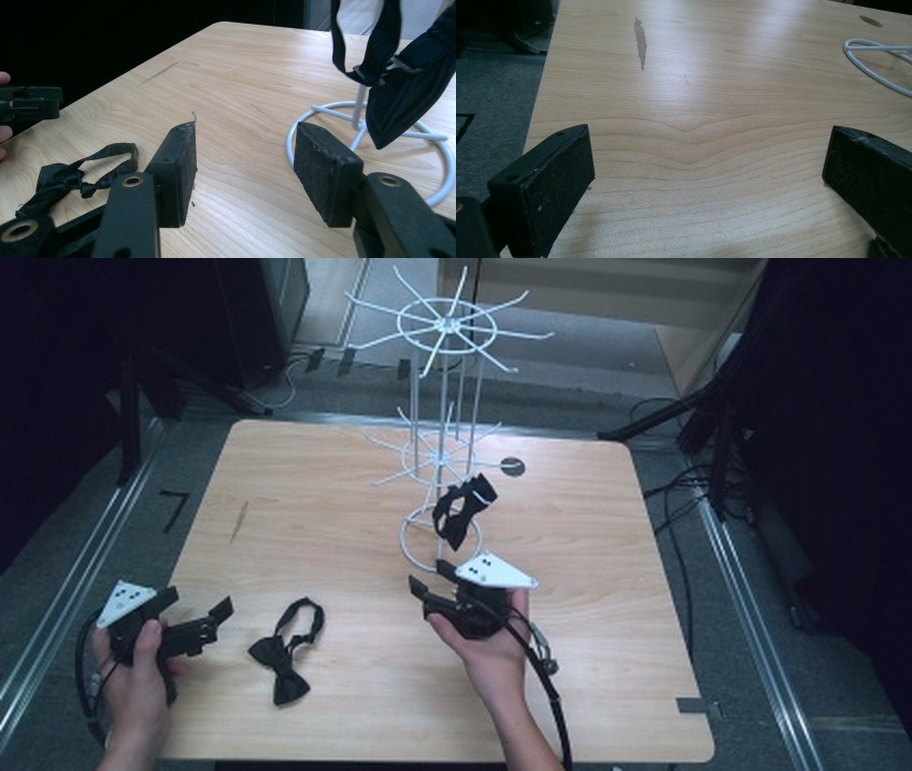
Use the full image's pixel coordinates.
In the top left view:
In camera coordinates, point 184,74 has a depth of 40 centimetres.
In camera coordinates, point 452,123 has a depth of 22 centimetres.
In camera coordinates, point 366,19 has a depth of 191 centimetres.
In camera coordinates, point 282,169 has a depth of 22 centimetres.
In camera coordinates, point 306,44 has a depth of 40 centimetres.
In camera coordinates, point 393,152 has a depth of 21 centimetres.
